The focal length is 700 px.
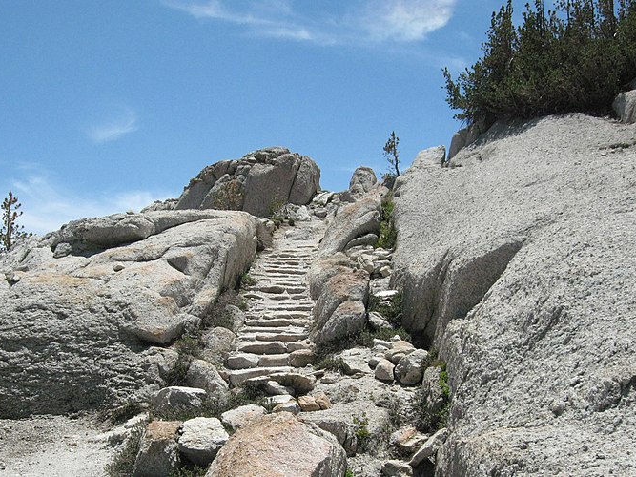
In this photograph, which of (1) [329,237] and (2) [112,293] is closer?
(2) [112,293]

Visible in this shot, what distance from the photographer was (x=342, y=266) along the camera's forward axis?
16.0m

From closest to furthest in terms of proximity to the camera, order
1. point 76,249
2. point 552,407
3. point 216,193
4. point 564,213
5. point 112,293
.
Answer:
point 552,407, point 564,213, point 112,293, point 76,249, point 216,193

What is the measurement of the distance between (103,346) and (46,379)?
1.09 meters

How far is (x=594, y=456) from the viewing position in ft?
18.9

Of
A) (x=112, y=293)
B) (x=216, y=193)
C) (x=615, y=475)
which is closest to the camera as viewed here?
(x=615, y=475)

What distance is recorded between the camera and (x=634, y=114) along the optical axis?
16376mm

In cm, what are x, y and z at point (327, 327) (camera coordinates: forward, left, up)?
(1360, -18, -174)

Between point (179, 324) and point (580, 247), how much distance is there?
7480 mm

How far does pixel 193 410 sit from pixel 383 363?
3268 mm

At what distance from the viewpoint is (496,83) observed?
21.8 metres

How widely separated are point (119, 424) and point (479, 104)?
15.3m

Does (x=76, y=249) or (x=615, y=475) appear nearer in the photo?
(x=615, y=475)

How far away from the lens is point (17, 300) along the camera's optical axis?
12511 mm

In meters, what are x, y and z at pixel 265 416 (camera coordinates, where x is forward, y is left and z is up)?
(8.38, 0.63, -2.15)

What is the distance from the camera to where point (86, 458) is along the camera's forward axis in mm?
9804

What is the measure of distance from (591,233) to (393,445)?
3832mm

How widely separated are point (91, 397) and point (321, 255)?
8.20 m

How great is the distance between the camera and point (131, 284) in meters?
13.5

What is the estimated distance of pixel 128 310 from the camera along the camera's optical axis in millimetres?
12845

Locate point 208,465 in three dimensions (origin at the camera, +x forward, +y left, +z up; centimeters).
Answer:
(845, 134, -276)

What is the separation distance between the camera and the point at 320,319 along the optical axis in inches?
563

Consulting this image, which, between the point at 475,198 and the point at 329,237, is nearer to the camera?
the point at 475,198
